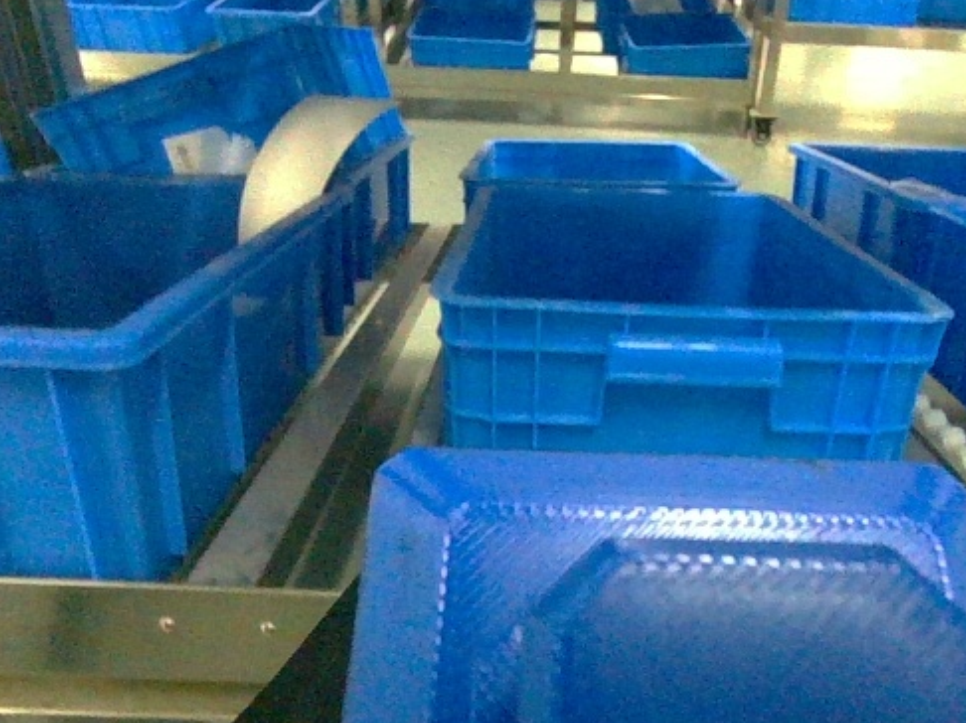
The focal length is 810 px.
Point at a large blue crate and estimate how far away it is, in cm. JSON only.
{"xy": [728, 358], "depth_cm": 47.3}
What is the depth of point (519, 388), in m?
0.50
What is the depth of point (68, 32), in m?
1.07
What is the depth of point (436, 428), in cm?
67.7
